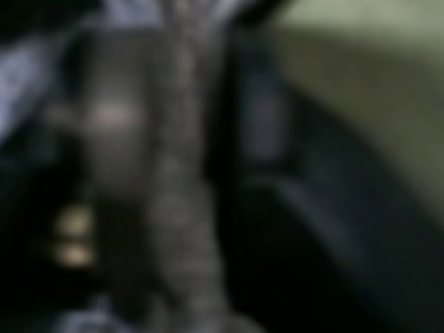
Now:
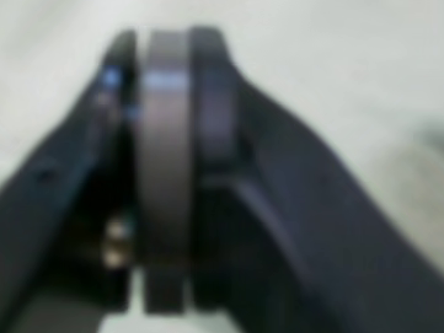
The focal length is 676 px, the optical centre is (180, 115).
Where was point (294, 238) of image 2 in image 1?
on the gripper
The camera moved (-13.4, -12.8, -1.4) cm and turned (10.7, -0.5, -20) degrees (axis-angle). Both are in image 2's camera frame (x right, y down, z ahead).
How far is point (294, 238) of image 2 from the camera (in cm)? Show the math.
In image 1: it moves with the camera, so can't triangulate
Depth by eye ~ 7.2 cm
